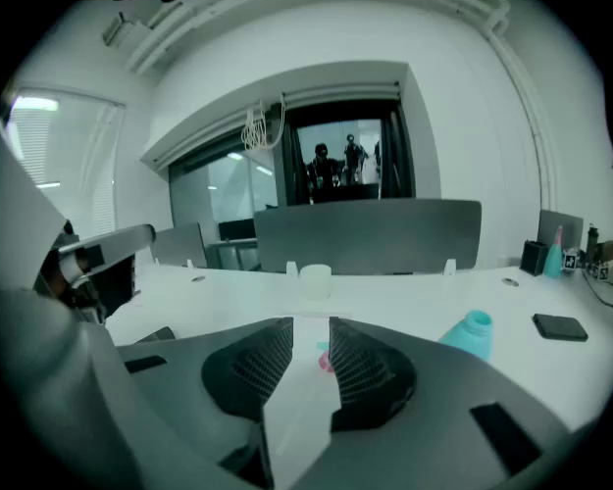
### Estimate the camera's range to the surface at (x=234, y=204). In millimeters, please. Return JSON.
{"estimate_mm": 1300}

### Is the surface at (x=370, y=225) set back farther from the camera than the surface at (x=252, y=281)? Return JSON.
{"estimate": false}

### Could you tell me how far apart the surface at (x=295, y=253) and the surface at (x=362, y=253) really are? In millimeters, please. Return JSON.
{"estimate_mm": 223}

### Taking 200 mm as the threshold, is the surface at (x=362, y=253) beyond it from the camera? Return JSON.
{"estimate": true}

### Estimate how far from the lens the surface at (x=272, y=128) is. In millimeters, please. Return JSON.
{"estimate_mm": 781}

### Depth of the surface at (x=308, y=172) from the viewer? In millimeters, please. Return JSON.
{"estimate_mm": 1082}

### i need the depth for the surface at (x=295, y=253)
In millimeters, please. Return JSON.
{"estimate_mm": 514}

